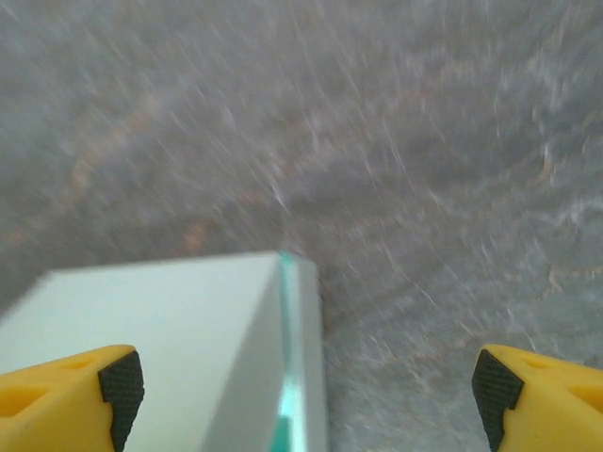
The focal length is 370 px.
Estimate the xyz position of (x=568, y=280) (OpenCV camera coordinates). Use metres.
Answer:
(0.117, 0.025, 0.162)

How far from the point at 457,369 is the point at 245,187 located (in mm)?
149

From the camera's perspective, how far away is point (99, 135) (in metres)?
0.27

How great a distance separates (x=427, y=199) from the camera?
187 millimetres

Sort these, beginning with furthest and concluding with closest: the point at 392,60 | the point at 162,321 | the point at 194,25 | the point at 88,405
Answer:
the point at 194,25 > the point at 392,60 > the point at 162,321 > the point at 88,405

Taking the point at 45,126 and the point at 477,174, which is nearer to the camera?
the point at 477,174

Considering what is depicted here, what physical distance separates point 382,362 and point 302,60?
6.95 inches

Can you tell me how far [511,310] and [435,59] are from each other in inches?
5.23

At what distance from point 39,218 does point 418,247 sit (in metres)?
0.28

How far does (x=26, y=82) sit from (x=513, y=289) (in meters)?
0.38

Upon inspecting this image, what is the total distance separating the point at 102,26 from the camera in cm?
28.4

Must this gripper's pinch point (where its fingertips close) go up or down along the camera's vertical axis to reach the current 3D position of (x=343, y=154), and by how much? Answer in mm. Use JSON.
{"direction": "up", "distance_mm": 73}

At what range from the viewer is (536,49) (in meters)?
0.18

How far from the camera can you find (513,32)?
0.607ft

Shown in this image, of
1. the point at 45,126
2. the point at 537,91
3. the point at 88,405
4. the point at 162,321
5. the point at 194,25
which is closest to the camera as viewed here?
the point at 88,405

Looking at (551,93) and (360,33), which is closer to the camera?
(551,93)

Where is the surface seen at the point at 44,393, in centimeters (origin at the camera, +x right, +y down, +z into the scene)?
(-4.8, 3.2, 6.8)

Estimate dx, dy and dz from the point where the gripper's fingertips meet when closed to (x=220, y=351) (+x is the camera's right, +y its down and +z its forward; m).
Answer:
(-0.032, 0.013, 0.043)

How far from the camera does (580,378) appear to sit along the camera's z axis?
0.07 meters

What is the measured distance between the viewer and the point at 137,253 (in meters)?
0.24

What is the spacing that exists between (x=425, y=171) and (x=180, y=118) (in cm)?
16.2

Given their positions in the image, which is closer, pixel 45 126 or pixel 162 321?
pixel 162 321

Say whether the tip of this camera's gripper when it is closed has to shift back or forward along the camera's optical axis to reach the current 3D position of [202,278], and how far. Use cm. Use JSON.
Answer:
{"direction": "forward", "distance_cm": 7.7}

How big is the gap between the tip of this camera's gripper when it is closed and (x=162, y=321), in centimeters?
8.8

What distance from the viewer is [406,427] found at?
175 millimetres

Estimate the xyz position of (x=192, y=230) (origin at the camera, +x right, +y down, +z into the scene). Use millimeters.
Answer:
(-70, 5, 230)

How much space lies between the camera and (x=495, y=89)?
184 mm
